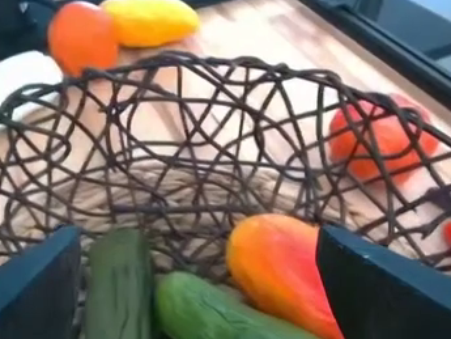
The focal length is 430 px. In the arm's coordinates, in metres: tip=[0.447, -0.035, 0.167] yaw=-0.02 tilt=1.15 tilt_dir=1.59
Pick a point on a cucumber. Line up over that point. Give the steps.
Cucumber: pixel (254, 337)
Going straight down, the gripper lands: below the image
Error right in the image ≈ 0.022 m
Error up in the image ≈ 0.016 m
Image right, in the arm's axes = (cos(yaw), sin(yaw)) = (cos(-0.02), sin(-0.02)) = (1.000, -0.020)
Image up, in the arm's axes = (-sin(yaw), cos(yaw)) = (0.020, 1.000)
Move = error right * image right + error up * image up = 0.022 * (1.000, -0.020) + 0.016 * (0.020, 1.000) = (0.022, 0.016) m
New position = tip + move = (0.447, -0.035) + (0.022, 0.016) = (0.469, -0.019) m
Length of the move = sqrt(0.022^2 + 0.016^2) = 0.027 m
Lined up before the move (within 0.02 m)? 0.027 >= 0.02, so no
